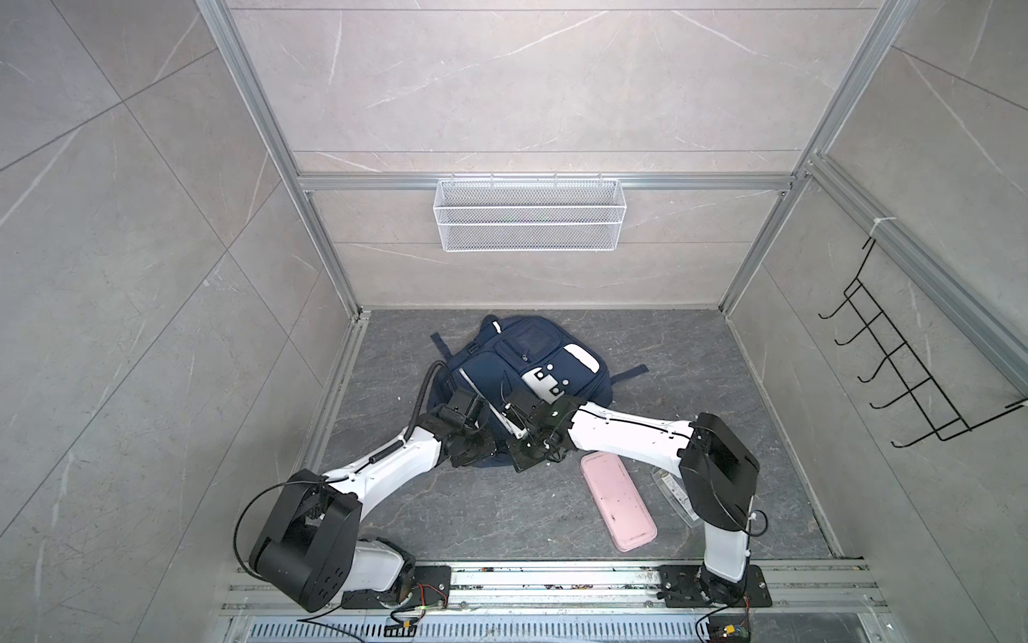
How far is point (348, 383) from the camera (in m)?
1.06
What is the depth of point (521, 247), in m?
0.96
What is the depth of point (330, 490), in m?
0.46
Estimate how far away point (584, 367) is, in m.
1.00
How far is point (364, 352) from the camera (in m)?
1.13
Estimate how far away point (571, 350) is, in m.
1.04
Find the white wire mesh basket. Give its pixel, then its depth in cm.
(590, 217), 90.6 cm
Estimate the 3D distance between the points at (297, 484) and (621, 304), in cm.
104.9
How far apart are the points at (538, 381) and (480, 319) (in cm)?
30.9
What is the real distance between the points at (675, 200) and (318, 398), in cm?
109.2
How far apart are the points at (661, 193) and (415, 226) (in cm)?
64.3
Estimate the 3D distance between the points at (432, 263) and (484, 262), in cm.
14.8
